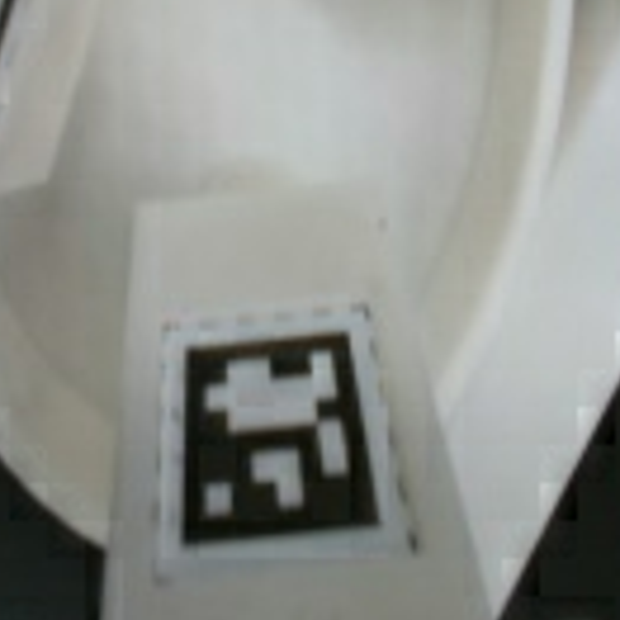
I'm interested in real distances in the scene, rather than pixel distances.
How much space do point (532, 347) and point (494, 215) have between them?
0.044 feet

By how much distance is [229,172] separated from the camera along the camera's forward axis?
14.0 centimetres

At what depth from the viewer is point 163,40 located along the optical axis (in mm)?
135

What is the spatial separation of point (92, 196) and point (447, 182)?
0.066 metres

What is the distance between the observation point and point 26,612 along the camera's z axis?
0.177 m

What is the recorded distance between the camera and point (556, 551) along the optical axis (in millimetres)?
164

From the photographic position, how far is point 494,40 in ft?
0.425

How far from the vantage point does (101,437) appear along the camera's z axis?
13.3cm

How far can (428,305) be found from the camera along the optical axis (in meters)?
0.136

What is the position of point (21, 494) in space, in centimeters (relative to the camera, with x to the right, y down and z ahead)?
(-6.7, 2.4, 17.0)

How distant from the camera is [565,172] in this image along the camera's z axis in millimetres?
119

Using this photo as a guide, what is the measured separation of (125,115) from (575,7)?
7.9cm

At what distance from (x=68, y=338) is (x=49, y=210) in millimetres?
14

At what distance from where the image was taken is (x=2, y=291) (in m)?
0.130

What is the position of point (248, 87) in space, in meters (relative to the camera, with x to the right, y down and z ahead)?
(-0.011, -0.023, 0.137)

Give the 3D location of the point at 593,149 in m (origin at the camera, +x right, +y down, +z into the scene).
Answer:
(0.043, -0.014, 0.117)

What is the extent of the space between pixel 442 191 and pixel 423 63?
1.4 cm
